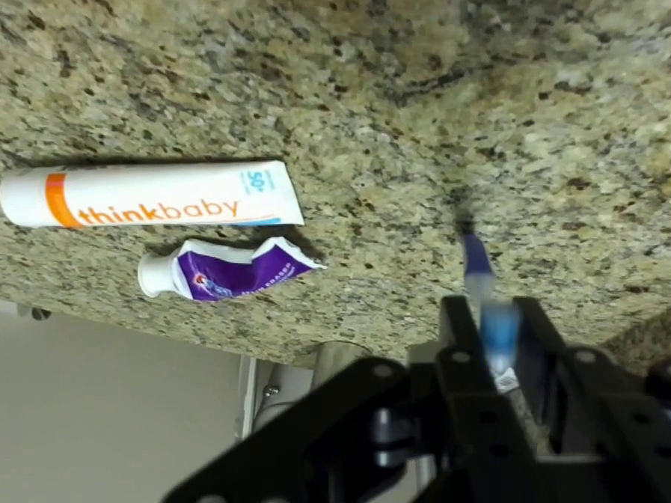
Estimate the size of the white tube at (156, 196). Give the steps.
Real size ≈ 15.9 cm
Endpoints: (0, 201), (294, 192)
Size in the image = sqrt((294 - 0)^2 + (201 - 192)^2) = 294 px
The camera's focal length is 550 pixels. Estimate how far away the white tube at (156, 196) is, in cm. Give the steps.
Depth = focal length * real size / size in the image = 550 * 15.9 / 294 = 29.7 cm
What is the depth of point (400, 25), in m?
0.210
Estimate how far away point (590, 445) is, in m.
0.108
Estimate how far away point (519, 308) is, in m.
0.163
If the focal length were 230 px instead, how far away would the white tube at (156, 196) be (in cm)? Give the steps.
Depth = focal length * real size / size in the image = 230 * 15.9 / 294 = 12.4 cm
